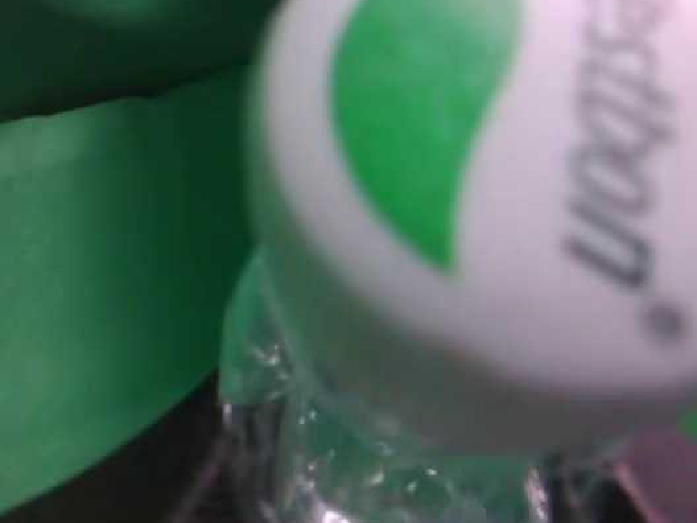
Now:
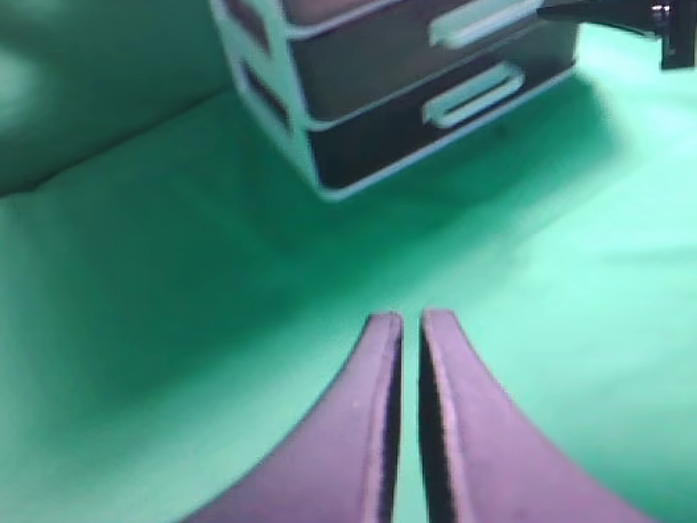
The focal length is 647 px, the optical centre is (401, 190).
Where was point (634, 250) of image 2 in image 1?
out of view
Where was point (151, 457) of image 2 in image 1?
hidden
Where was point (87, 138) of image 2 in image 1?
[218, 52]
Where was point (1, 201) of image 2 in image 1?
[118, 104]
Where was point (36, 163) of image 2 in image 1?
[160, 69]
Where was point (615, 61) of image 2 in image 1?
out of view
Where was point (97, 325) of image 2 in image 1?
[191, 270]
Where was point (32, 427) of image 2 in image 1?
[99, 375]
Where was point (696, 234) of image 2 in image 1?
out of view
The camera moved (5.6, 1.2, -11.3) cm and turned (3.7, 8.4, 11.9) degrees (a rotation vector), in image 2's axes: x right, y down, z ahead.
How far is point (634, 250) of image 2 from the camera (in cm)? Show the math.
Match in image 1: out of view, so can't triangulate
Depth ≈ 57.3 cm
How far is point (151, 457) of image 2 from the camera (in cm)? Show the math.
Match in image 1: hidden, so can't triangulate
Depth ≈ 48.2 cm
